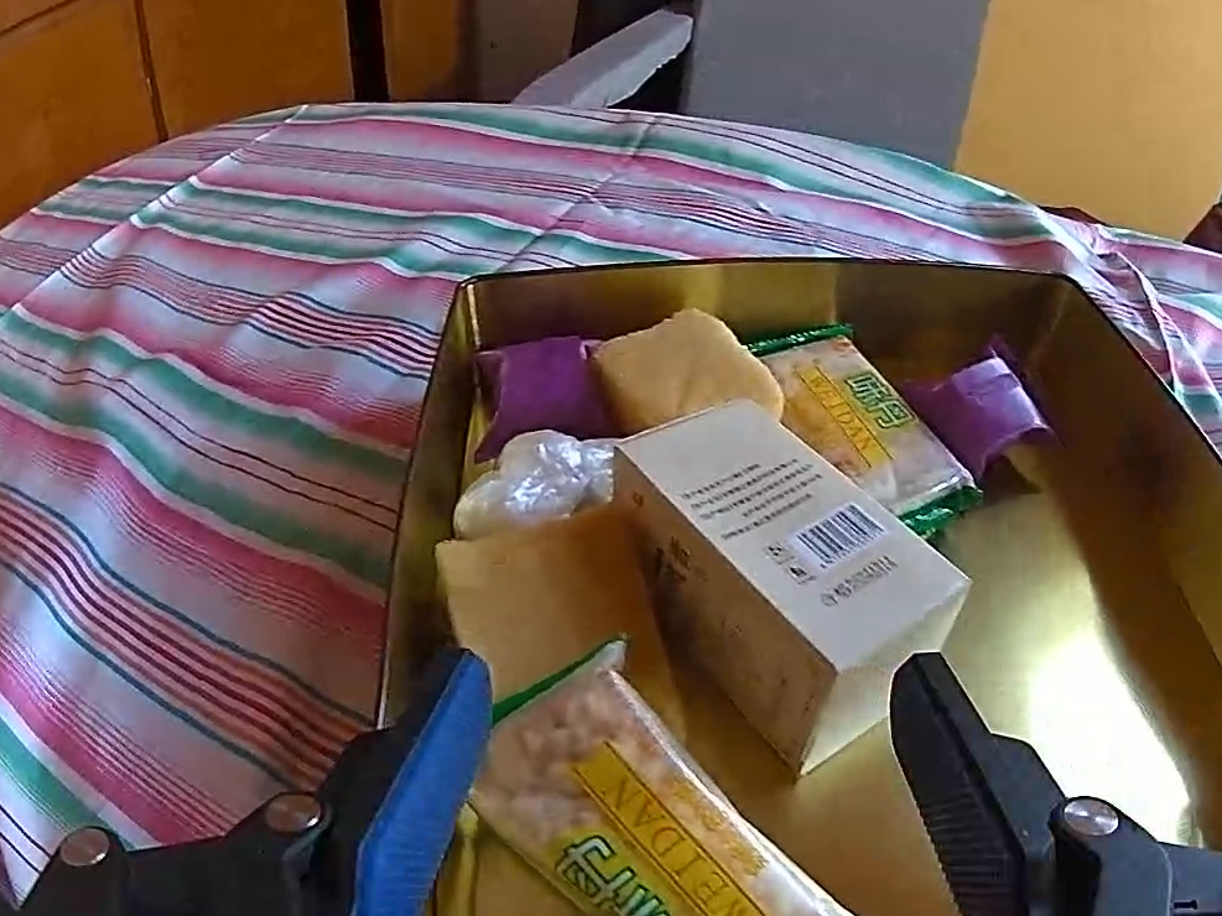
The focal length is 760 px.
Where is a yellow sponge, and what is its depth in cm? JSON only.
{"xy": [682, 367], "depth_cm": 27.8}
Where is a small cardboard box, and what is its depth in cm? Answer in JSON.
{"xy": [793, 589], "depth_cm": 18.3}
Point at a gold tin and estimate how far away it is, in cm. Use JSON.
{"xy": [1129, 607], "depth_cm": 24.9}
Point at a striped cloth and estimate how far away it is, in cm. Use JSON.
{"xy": [125, 449], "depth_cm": 26.4}
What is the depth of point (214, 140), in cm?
53.4
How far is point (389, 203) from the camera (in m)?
0.44
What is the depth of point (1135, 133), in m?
0.80
